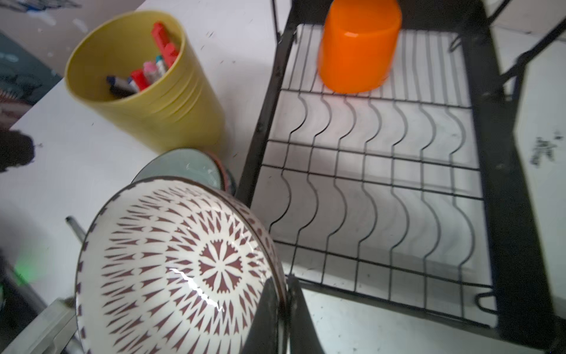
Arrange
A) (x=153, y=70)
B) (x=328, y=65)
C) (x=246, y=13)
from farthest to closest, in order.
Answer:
(x=246, y=13) → (x=328, y=65) → (x=153, y=70)

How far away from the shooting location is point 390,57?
0.27 meters

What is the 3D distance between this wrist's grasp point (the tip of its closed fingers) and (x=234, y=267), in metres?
0.05

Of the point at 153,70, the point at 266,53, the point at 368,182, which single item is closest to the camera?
the point at 153,70

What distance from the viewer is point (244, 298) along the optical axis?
0.12m

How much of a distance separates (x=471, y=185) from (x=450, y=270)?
10.2cm

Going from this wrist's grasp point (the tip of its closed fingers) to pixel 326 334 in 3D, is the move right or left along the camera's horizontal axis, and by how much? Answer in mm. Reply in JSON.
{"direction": "right", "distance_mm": 52}

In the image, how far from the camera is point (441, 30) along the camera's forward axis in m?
0.33

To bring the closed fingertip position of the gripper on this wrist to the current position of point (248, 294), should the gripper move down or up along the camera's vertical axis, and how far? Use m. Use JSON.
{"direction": "down", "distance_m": 0.020}

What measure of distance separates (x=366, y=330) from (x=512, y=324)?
13.0cm

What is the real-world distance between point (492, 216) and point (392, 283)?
0.423 feet

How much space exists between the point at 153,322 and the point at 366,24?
0.34 meters

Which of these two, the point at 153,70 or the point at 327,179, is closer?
the point at 153,70

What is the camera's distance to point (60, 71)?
1.522 feet

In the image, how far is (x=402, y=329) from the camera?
0.716 ft

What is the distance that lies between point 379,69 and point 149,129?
0.29 meters

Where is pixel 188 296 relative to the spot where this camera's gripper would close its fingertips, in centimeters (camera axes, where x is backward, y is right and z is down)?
(-3.9, -6.1, 2.6)

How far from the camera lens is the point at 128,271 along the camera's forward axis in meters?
0.12

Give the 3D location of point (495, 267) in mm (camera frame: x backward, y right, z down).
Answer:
(-209, 224, 92)

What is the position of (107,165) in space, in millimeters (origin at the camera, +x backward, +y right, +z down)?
(-335, -294, -14)

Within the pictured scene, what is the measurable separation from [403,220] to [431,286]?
0.07 meters

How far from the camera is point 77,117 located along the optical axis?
380 millimetres

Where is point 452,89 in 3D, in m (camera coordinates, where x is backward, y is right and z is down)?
(-0.298, 0.255, -0.118)

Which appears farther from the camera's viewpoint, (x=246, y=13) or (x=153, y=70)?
(x=246, y=13)

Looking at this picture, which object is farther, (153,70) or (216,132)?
(216,132)

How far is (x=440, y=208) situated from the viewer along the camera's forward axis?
0.24m

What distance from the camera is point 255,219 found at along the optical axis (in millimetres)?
91
